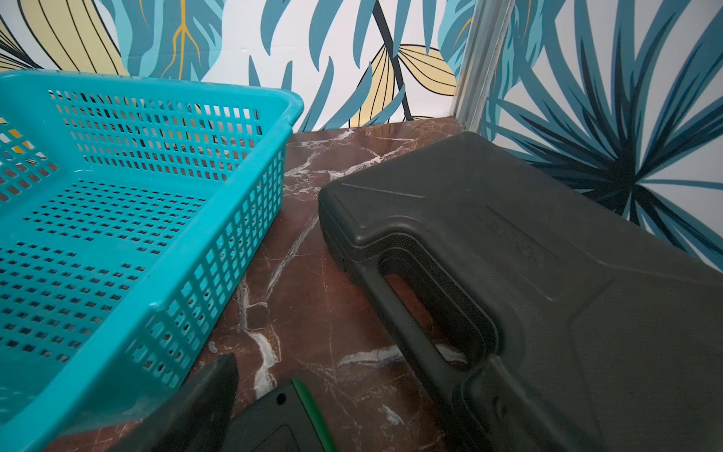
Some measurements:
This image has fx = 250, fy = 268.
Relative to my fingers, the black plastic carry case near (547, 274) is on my right.
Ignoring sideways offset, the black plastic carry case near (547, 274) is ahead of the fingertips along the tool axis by 6 cm.
